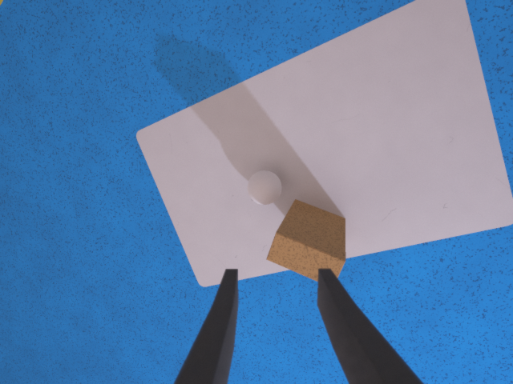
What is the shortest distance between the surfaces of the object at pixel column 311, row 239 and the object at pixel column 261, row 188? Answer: Approximately 2 cm
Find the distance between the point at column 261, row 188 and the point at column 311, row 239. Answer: Approximately 9 cm
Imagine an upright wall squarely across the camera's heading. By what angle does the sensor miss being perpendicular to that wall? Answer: Approximately 22°
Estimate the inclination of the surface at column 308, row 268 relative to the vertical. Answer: Approximately 90°
